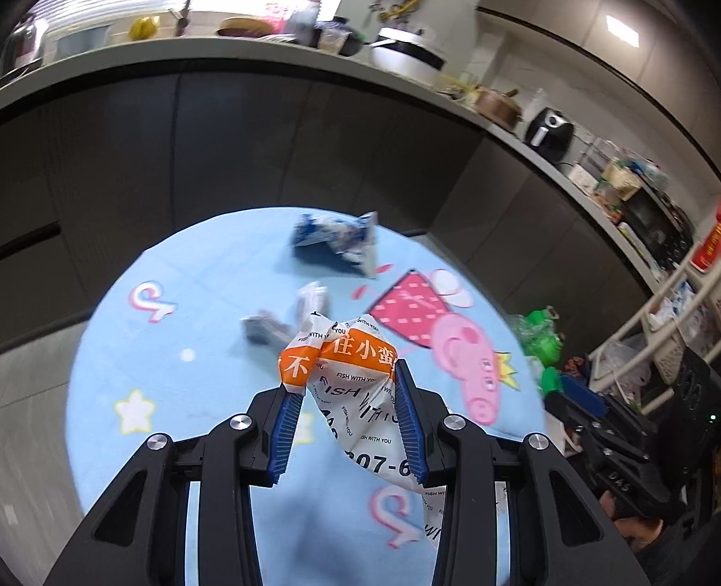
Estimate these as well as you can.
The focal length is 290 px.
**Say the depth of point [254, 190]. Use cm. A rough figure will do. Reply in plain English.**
The scene depth at point [254, 190] is 76 centimeters.

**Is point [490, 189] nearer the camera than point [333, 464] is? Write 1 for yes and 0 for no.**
0

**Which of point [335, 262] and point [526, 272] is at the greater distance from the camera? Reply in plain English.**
When point [335, 262] and point [526, 272] are compared by camera distance, the farther is point [526, 272].

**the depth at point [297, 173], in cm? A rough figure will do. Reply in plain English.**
The depth of point [297, 173] is 81 centimeters.

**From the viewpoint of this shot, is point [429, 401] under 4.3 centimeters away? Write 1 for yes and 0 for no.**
0

